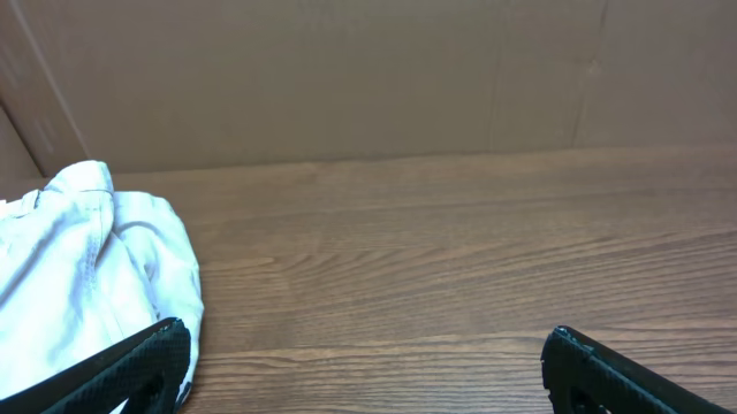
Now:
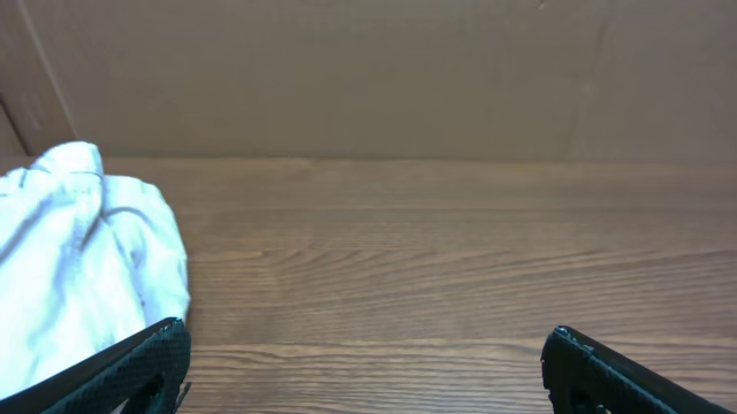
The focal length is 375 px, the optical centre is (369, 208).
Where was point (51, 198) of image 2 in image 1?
[64, 217]
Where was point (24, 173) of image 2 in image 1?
[38, 194]
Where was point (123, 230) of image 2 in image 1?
[136, 244]
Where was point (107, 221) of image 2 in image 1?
[120, 236]
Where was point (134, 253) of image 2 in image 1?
[147, 266]
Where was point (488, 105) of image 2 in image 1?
[491, 96]
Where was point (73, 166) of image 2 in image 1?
[83, 184]
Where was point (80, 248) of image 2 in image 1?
[94, 265]
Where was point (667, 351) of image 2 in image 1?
[689, 335]
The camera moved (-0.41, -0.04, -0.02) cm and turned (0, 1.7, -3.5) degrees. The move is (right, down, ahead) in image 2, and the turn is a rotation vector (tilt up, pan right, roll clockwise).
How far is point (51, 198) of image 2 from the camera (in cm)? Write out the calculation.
Same point in image 1: (64, 217)
Lens distortion: small
Corrected for the turn = (64, 217) rotated by (0, -1.7, 3.5) degrees = (45, 198)
Shift in x = 45 - 51 = -6 px, too small to triangulate
Depth by eye ~ 28.9 cm
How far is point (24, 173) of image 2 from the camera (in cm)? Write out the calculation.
Same point in image 1: (38, 194)
Lens distortion: small
Corrected for the turn = (38, 194) rotated by (0, -1.7, 3.5) degrees = (19, 173)
Shift in x = 19 - 24 = -5 px, too small to triangulate
Depth by eye ~ 32.5 cm
